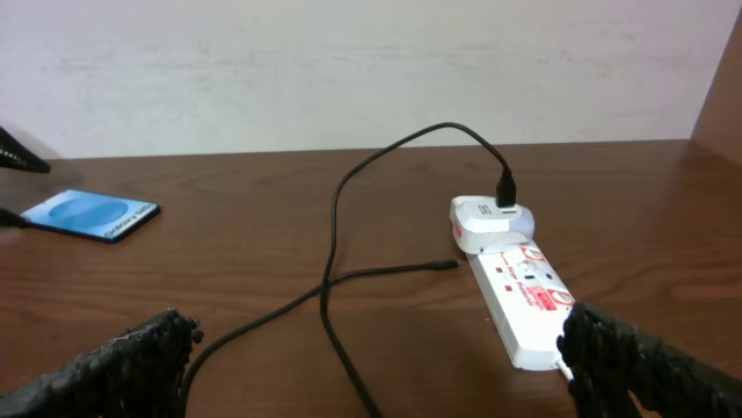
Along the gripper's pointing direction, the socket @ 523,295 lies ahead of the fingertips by 0.170 meters.
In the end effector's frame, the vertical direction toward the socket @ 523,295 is down.
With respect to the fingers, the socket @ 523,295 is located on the right.
